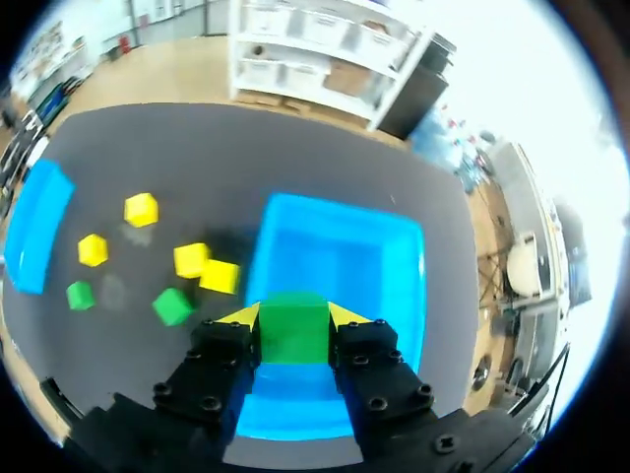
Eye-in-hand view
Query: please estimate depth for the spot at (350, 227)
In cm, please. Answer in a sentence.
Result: It's 22.0 centimeters away.
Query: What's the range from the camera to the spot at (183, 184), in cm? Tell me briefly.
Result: 24.9 centimeters.
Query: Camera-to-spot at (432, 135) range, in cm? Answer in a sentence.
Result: The camera is 118.1 centimeters from the spot at (432, 135).
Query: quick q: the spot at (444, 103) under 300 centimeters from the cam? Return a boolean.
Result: true
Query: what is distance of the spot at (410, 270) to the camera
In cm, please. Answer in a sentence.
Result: That's 20.7 centimeters.
